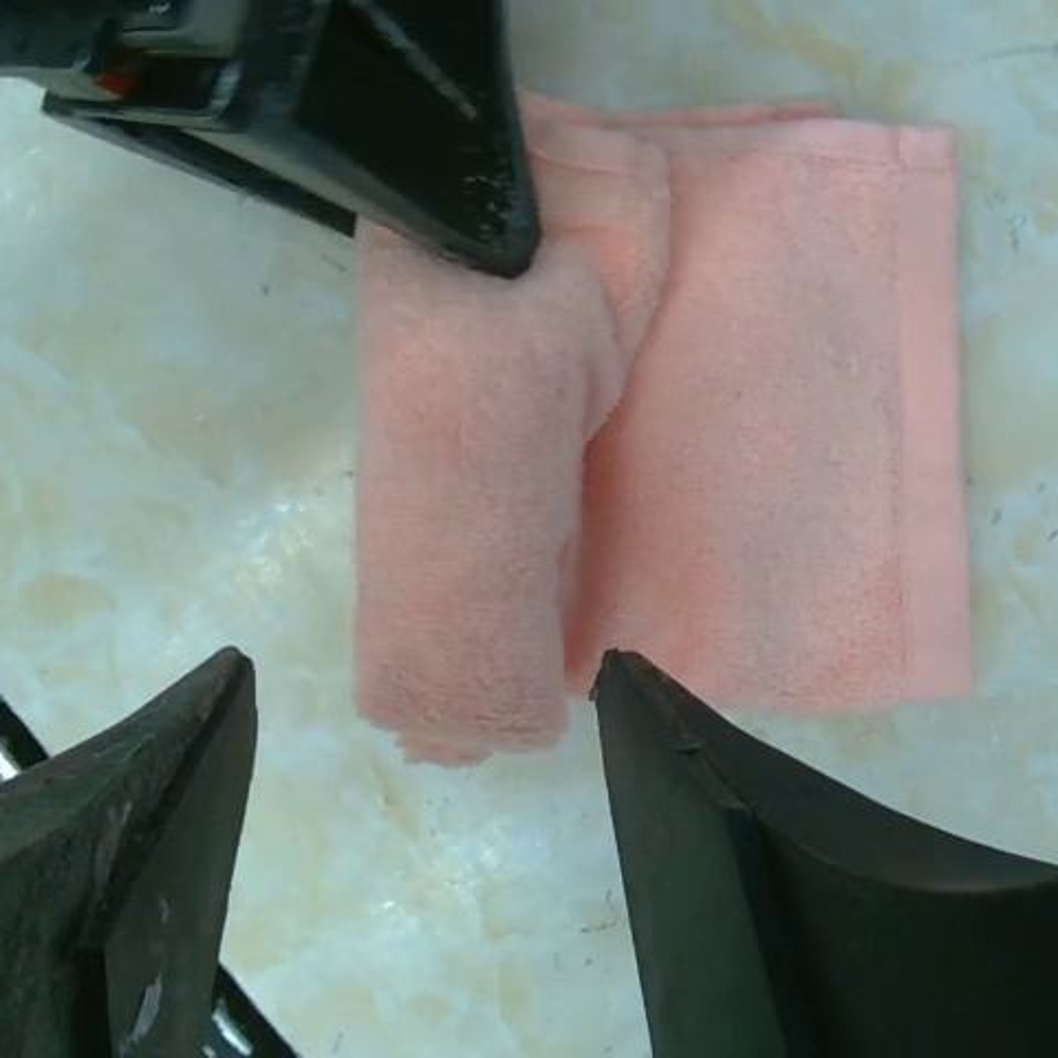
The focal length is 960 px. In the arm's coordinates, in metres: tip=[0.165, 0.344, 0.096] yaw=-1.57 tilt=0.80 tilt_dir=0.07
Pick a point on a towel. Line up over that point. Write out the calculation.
Towel: pixel (662, 468)
Where the gripper would land: (448, 627)
Gap right in the picture ≈ 0.045 m
Gap up in the picture ≈ 0.032 m
Picture right, in the arm's axes = (cos(yaw), sin(yaw)) = (cos(-1.57), sin(-1.57)) = (0.001, -1.000)
Picture up, in the arm's axes = (-sin(yaw), cos(yaw)) = (1.000, 0.001)
Move = gap right · picture right + gap up · picture up = 0.045 · (0.001, -1.000) + 0.032 · (1.000, 0.001) = (0.032, -0.045) m
New position = tip + move = (0.165, 0.344) + (0.032, -0.045) = (0.197, 0.299) m
Distance to move = √(0.032² + (-0.045)²) = 0.055 m
Already lined up (within 0.02 m)? 0.055 ≥ 0.02, so no
